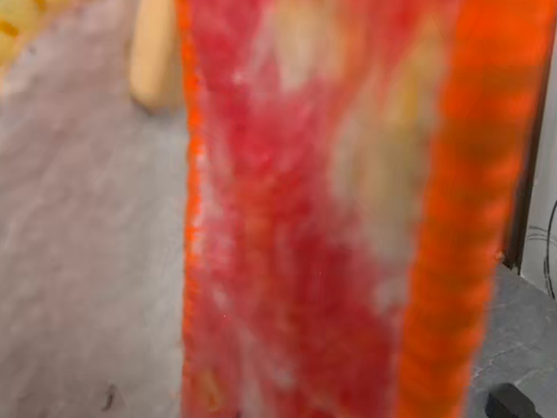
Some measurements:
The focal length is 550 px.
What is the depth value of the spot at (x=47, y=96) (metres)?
0.080m
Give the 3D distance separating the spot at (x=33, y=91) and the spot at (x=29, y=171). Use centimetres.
1.0cm
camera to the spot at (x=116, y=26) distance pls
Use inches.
3.3in
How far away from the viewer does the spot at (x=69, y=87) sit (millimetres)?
82mm
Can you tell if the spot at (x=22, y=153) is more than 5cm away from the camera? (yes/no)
Yes
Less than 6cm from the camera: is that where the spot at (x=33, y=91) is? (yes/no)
No
